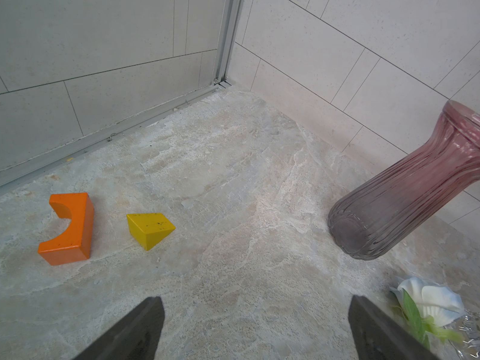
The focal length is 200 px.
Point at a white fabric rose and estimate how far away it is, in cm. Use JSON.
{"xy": [438, 303], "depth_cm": 27.8}
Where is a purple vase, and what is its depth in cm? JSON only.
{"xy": [470, 151], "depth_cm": 19.3}
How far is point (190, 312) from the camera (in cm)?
20.7
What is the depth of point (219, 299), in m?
0.223
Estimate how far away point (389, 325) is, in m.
0.071
